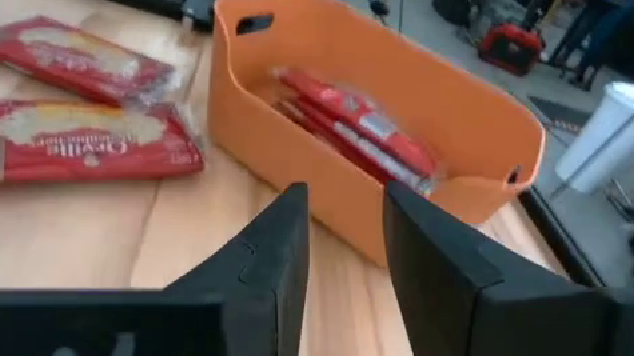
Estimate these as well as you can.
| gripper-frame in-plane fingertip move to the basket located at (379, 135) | Right: 0.049 m and down: 0.086 m |
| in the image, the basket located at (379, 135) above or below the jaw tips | Above |
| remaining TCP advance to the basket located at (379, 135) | 0.251 m |
